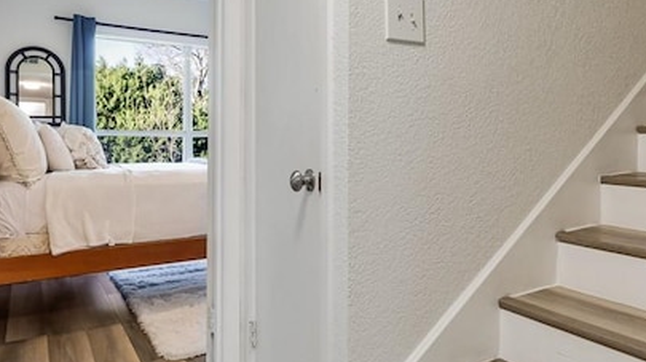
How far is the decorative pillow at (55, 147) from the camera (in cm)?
295.6
